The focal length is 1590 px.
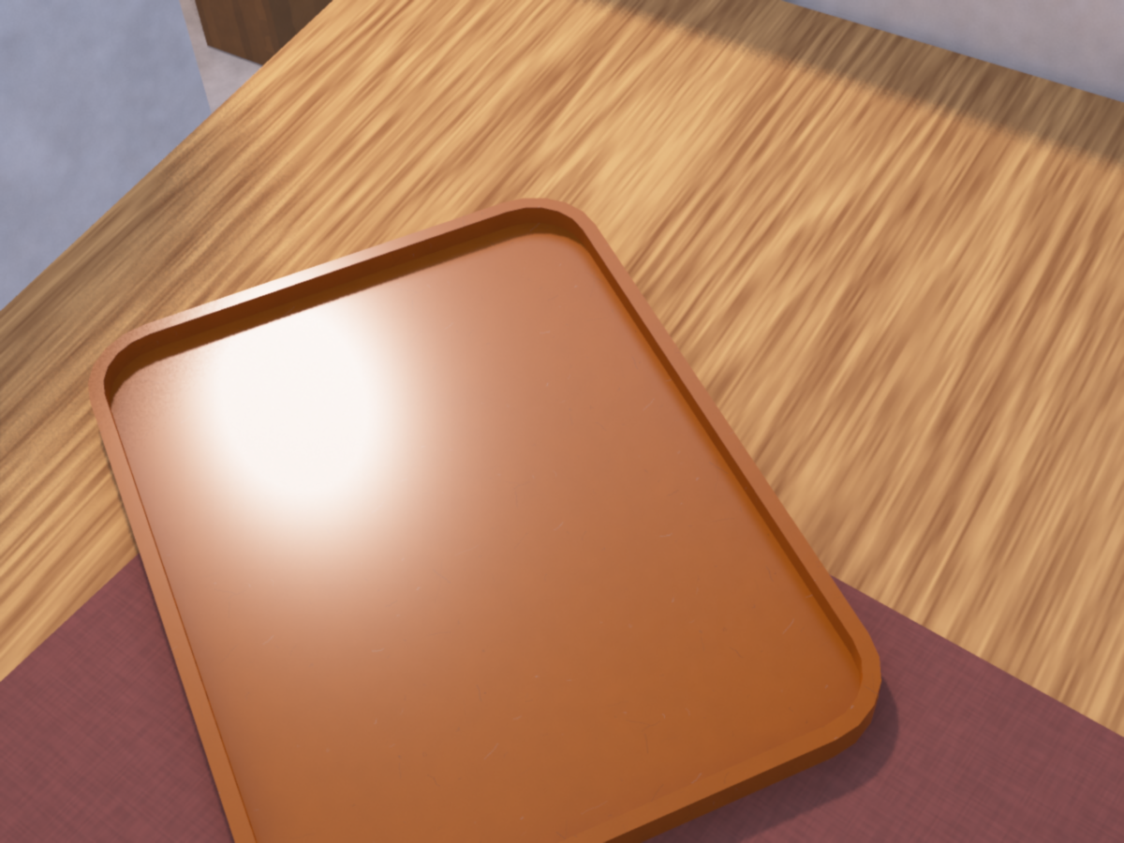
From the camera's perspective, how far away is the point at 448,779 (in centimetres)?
49.8

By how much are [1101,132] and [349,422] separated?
343 mm

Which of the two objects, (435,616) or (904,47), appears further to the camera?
(904,47)

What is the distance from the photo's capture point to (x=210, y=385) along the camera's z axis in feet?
2.00

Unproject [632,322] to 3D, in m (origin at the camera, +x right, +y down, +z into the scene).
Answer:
(0.027, -0.038, 0.617)

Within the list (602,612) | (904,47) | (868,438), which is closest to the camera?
(602,612)

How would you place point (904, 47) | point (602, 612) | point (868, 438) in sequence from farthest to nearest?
point (904, 47), point (868, 438), point (602, 612)

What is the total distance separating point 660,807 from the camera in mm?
479

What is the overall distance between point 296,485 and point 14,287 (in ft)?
1.59

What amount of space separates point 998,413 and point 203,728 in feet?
0.99

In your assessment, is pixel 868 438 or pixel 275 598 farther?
pixel 868 438

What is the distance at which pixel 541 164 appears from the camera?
26.92 inches

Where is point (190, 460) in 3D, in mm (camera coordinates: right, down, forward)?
(-137, 14, 585)

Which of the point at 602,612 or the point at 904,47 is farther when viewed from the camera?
the point at 904,47

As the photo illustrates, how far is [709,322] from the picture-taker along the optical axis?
2.035ft

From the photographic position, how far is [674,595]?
53.7cm

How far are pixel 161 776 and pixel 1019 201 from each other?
0.40 m

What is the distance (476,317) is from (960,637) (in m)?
0.22

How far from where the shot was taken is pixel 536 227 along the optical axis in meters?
0.65

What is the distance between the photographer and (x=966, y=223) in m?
0.65

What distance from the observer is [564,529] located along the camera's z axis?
1.826 feet

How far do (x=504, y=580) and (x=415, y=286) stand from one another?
14.7cm

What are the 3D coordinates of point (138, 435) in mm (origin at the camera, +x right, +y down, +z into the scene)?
(-158, 5, 594)
